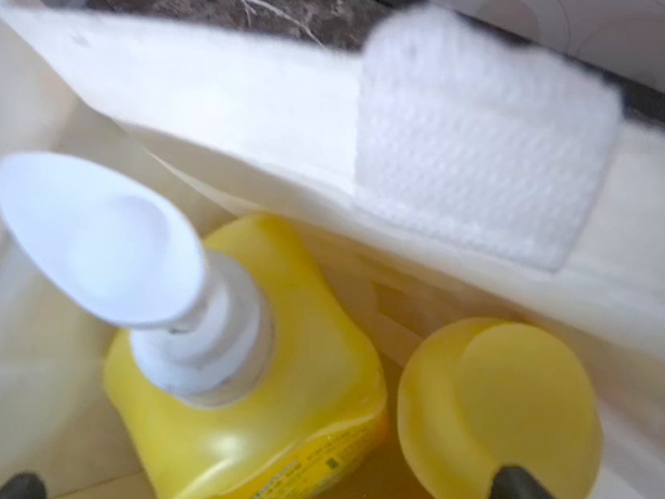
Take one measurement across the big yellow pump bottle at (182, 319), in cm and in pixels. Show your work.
Physical size ≈ 7.3 cm
Edges: (106, 358), (309, 256)
Apparent size = sqrt((309 - 106)^2 + (358 - 256)^2) = 227 px
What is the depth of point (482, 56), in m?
0.08
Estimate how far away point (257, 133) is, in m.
0.11
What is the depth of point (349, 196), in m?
0.11
